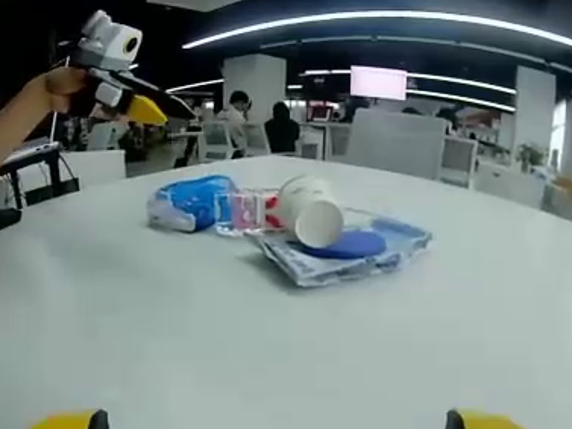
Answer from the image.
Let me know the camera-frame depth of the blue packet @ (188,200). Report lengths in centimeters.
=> 44.9 centimeters.
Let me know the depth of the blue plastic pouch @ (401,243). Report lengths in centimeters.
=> 36.7 centimeters.
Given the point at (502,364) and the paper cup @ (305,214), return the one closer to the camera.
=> The point at (502,364).
